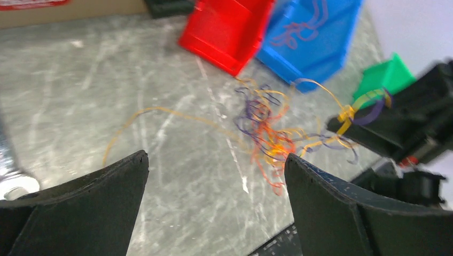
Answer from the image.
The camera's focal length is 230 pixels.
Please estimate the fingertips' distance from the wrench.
around 29.7 cm
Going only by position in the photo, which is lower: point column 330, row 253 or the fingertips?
point column 330, row 253
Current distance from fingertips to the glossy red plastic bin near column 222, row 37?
around 36.1 cm
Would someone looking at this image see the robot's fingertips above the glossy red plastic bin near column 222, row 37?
no
